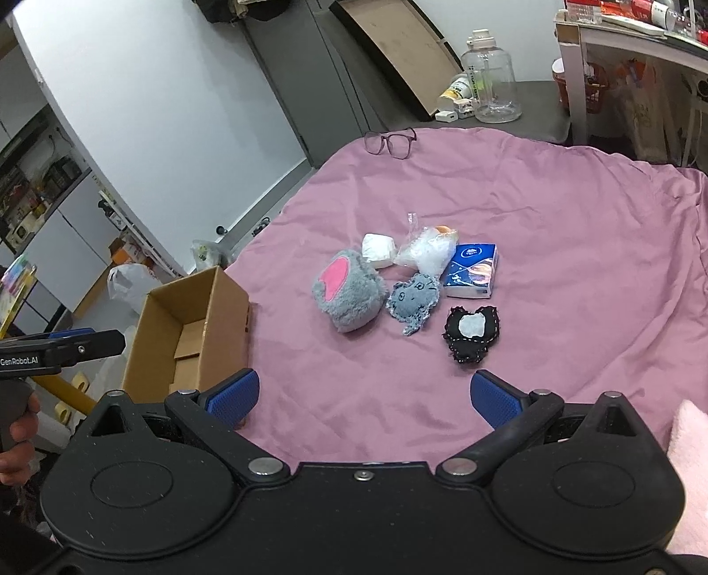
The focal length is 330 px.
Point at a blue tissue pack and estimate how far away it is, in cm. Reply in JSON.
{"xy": [471, 270], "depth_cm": 35.6}
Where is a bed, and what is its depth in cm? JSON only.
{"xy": [553, 212], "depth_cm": 39.1}
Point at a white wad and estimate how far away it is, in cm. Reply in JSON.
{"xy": [377, 249], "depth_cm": 44.1}
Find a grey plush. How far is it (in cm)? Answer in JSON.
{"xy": [348, 294], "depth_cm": 35.6}
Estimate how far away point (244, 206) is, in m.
1.566
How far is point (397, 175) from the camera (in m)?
0.568
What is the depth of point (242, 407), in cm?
10.9
